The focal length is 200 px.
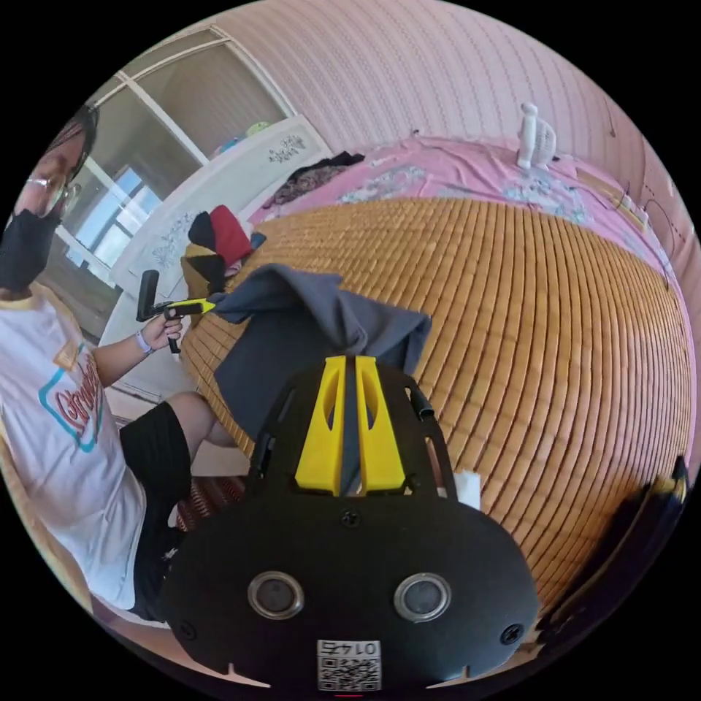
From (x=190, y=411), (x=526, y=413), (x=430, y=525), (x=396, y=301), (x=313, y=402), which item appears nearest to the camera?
(x=430, y=525)

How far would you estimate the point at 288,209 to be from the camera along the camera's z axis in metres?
0.829

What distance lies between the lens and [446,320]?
288mm

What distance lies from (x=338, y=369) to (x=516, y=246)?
0.434 metres

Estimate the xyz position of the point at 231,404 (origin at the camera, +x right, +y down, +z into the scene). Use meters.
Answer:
(-0.256, 0.101, 0.389)

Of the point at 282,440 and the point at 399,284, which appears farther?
the point at 399,284

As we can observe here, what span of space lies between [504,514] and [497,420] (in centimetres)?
11.7

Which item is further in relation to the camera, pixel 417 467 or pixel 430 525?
pixel 417 467

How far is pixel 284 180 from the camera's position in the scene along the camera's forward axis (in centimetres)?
108.1

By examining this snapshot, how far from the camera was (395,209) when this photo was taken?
0.476 m

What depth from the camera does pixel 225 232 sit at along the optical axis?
0.625 metres

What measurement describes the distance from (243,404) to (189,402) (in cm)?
28.2

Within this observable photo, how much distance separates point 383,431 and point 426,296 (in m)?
0.300

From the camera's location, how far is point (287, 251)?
23.28 inches

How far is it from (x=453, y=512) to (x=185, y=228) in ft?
4.701

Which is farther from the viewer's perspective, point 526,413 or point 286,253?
point 286,253

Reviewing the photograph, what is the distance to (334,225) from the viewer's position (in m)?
0.555

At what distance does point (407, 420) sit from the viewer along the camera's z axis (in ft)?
0.253

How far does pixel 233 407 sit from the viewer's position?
0.384 m

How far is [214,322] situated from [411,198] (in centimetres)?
73.5

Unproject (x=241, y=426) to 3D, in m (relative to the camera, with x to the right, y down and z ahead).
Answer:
(-0.217, 0.136, 0.357)

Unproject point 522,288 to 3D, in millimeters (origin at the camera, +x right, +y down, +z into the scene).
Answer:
(278, -110, 253)

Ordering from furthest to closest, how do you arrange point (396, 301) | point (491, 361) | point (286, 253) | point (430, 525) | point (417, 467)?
1. point (286, 253)
2. point (396, 301)
3. point (491, 361)
4. point (417, 467)
5. point (430, 525)
